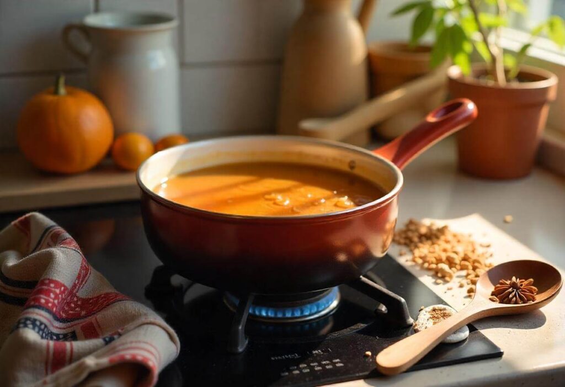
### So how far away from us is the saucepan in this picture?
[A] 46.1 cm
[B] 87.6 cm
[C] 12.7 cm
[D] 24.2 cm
[B]

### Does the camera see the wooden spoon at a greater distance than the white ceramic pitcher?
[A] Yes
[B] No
[B]

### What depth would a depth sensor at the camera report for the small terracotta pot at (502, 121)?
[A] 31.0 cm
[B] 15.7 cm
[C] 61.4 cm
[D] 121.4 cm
[D]

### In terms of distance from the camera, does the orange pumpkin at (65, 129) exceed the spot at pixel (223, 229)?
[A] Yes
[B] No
[A]

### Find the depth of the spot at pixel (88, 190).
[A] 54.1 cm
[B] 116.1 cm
[B]

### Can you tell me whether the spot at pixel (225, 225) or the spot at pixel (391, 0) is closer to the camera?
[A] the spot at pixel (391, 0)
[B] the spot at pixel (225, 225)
[B]

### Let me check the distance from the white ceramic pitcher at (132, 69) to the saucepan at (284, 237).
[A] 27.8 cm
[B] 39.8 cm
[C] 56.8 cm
[B]

